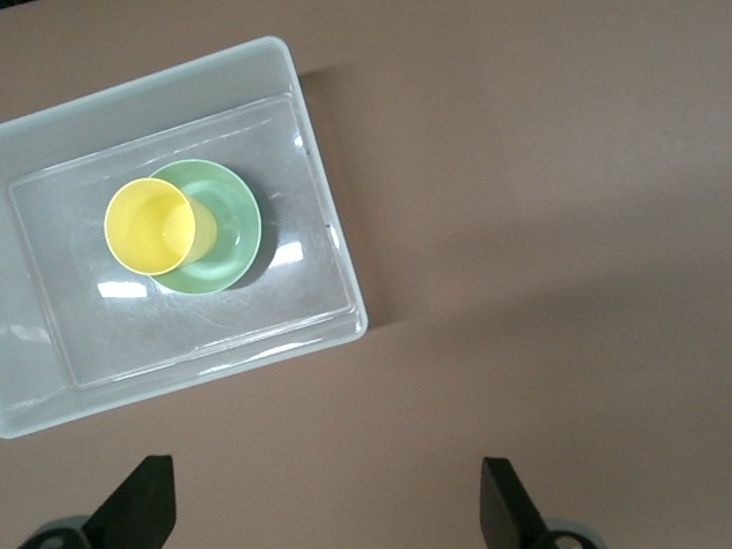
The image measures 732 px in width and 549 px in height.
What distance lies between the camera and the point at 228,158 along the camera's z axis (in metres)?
0.501

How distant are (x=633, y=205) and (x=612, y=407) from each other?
0.195 metres

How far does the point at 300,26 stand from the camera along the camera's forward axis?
495 mm

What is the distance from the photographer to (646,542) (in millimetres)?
509

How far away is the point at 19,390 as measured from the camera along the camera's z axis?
1.475 feet

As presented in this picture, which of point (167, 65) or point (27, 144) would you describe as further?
point (167, 65)

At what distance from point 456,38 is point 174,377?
40.4 cm

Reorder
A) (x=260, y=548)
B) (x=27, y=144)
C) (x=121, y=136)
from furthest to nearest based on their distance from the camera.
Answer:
(x=260, y=548), (x=121, y=136), (x=27, y=144)

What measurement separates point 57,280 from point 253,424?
0.241 metres

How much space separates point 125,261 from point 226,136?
154mm

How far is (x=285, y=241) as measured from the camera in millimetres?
503

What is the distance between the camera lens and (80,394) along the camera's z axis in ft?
1.621

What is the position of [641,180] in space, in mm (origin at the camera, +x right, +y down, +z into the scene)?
(259, -88, 494)

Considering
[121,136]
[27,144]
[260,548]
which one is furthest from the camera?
[260,548]

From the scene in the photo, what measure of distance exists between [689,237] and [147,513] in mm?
524

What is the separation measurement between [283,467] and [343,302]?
177mm

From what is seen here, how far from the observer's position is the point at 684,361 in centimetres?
50.0

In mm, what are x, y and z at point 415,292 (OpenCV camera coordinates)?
(47, 18, 503)

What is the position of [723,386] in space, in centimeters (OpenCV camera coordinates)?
(34.6, 10.9, 50.1)

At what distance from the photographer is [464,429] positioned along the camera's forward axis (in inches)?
19.96

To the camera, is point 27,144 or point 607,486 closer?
point 27,144

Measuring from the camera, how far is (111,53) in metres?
0.499
